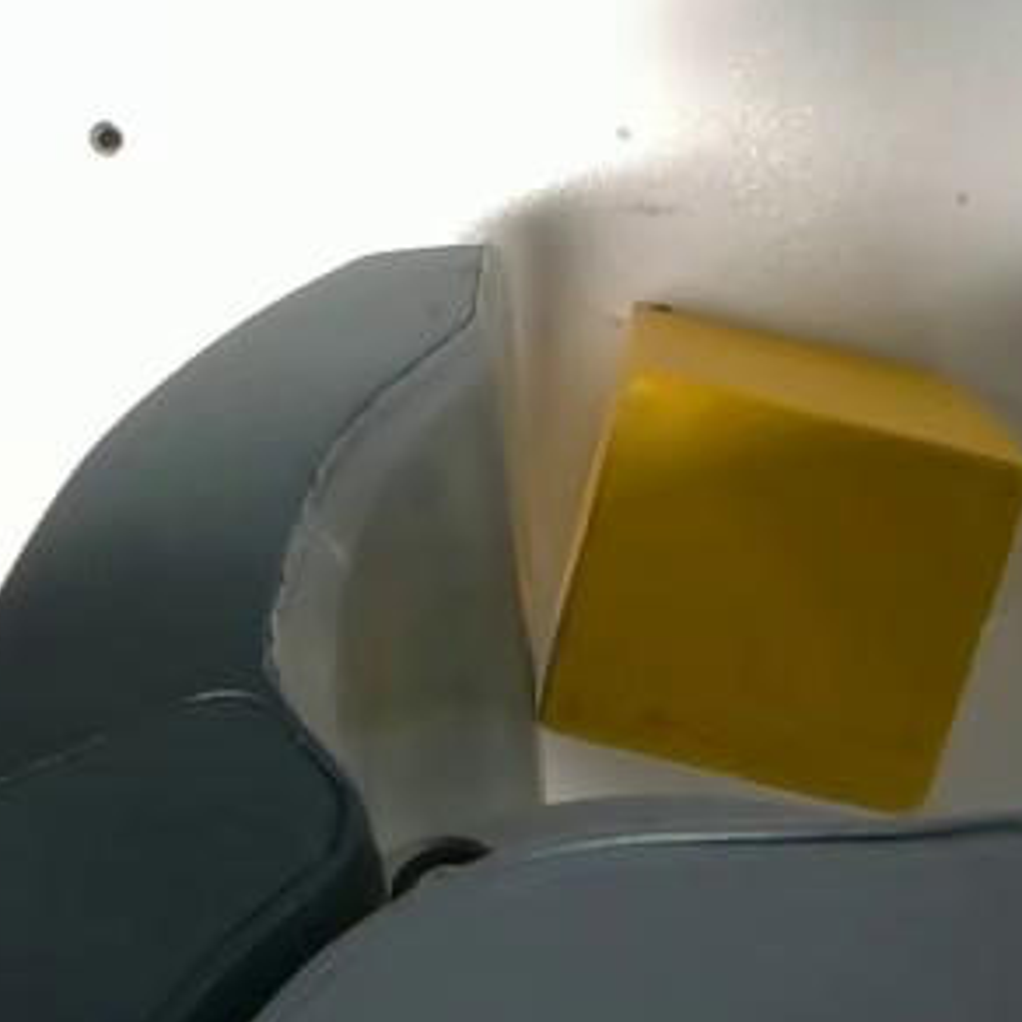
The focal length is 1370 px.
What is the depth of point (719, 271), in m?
0.17
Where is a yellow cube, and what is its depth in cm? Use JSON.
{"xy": [803, 509], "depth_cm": 13.2}
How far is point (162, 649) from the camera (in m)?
0.08
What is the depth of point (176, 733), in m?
0.07
